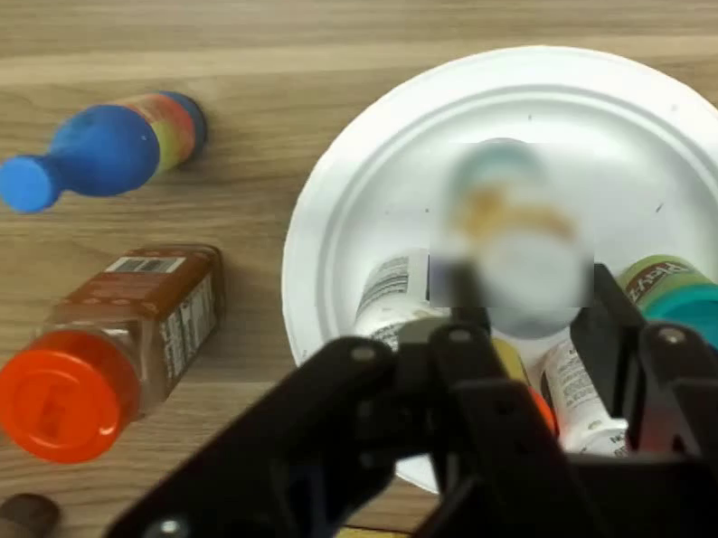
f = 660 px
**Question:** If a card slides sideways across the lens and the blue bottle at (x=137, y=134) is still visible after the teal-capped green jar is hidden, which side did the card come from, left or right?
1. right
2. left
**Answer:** 1

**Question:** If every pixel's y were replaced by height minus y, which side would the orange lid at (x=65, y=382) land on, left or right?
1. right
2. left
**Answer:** 2

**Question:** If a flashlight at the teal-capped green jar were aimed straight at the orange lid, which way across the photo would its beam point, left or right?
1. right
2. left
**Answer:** 2

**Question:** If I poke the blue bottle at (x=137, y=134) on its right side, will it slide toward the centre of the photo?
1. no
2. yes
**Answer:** 1

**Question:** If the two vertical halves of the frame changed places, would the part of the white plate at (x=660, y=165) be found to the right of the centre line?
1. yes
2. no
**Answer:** 2

